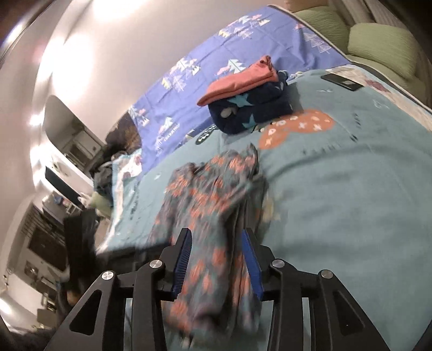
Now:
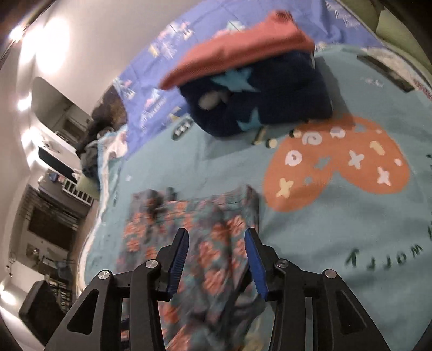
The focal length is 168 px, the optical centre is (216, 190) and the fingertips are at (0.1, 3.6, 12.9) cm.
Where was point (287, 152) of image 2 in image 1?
[269, 130]
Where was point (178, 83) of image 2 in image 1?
[208, 102]
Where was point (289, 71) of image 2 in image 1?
[266, 93]
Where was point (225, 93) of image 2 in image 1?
[235, 108]
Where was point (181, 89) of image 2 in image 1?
[209, 106]
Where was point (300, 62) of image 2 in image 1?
[272, 87]
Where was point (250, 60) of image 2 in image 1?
[247, 88]
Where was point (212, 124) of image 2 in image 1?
[227, 126]
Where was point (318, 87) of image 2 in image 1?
[282, 99]
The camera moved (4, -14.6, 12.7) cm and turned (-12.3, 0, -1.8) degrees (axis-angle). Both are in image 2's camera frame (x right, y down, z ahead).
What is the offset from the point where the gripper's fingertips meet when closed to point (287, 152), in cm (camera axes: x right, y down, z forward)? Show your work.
Match in image 1: (269, 130)
Lens distortion: too large to triangulate
Estimated depth ~ 16.1 cm
Right of the camera ~ 7.4 cm
Down from the camera ~ -4.0 cm
Offset = (right, down, depth) - fingertips = (7.4, -4.0, 16.1) - (0.1, 3.6, 12.9) = (7.3, -7.6, 3.2) cm
Between the fingers? no
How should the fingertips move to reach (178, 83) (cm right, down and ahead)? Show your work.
Match in image 1: (208, 102)
Lens distortion: large, but it has little effect on this depth
Corrected for the turn = (208, 102) rotated by (12.3, 0, 1.8) degrees = (211, 49)
Shift in y = 49 - 83 = -34 px
Pixels from centre = 49 - 190 = -141 px
Depth = (focal length * move down - pixels from centre * move ahead) / shift = (168 * (-14.6) - (-141) * 12.7) / (-34) = (-2452.8 - (-1790.7)) / (-34) = -662.1 / (-34) = 19.5 cm
Right of the camera ~ -5.3 cm
Down from the camera ~ -14.9 cm
Offset = (right, down, depth) - fingertips = (-5.3, -14.9, 19.5) - (0.1, 3.6, 12.9) = (-5.4, -18.5, 6.6) cm
Between the fingers? no
